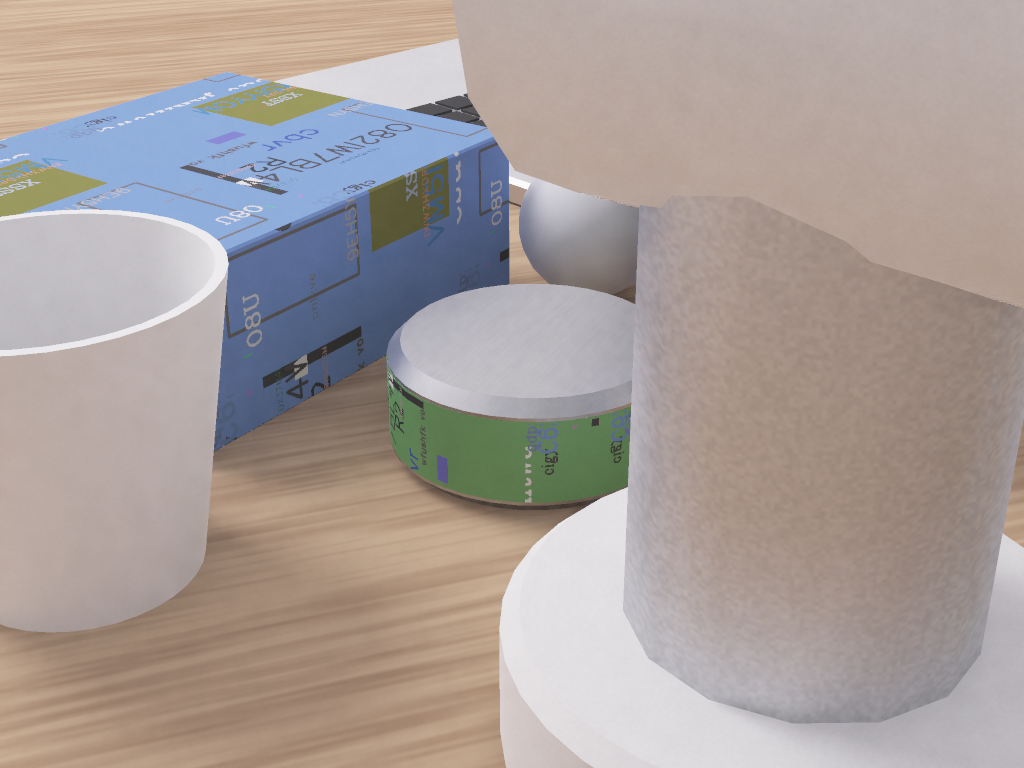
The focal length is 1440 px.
Operator: What's the camera depth reading for the box at [288, 217]? Roughly is fine.
Robot: 433 mm
Operator: What's the camera depth reading for the can at [515, 395]? Roughly is fine.
Robot: 385 mm
Operator: What's the camera depth reading for the point at [786, 210]? Roughly is fine.
Robot: 225 mm
Operator: What's the camera depth reading for the point at [901, 288]? Roughly is fine.
Robot: 228 mm
Operator: What's the camera depth reading for the point at [278, 5]? Roughly is fine.
Robot: 955 mm
Operator: What's the camera depth reading for the point at [611, 720]? Roughly is fine.
Robot: 269 mm
